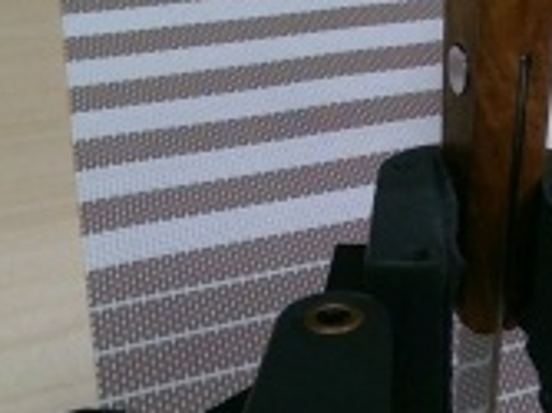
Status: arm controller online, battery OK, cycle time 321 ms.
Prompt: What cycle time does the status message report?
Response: The reported cycle time is 321 ms.

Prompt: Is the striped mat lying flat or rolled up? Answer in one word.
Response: Flat

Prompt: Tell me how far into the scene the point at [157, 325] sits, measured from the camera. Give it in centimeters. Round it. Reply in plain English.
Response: It's about 20 centimetres away.

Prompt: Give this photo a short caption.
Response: Wooden handle over striped mat

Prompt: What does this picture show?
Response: A close view of a brown wooden handle with a metal rivet and dark gripper parts in front of a striped woven mat on a pale surface.

